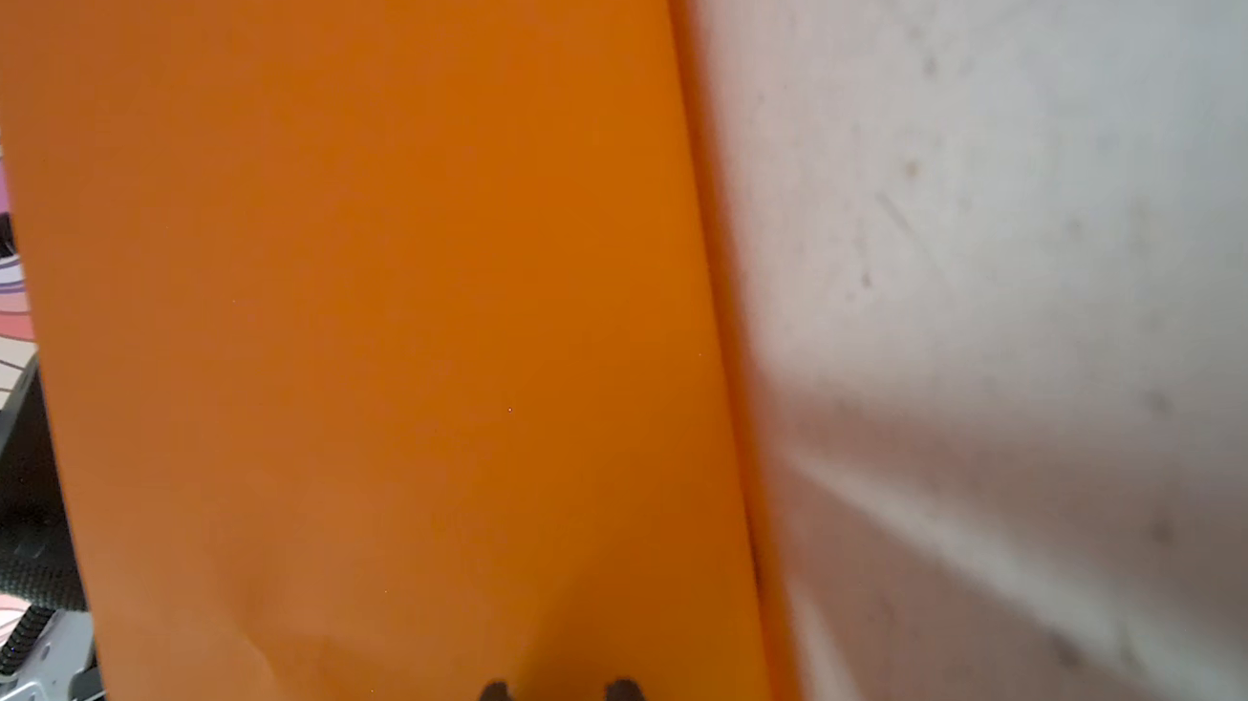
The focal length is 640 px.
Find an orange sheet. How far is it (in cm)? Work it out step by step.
Pixel: (328, 11)
Endpoints: (50, 404), (711, 303)
Apparent size = sqrt((711 - 50)^2 + (404 - 303)^2) = 669 px
Real size: about 10.2 cm
Distance = focal length * real size / apparent size = 640 * 10.2 / 669 = 9.8 cm
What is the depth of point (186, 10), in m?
0.095
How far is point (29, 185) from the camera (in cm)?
9.6
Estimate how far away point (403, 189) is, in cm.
9.7
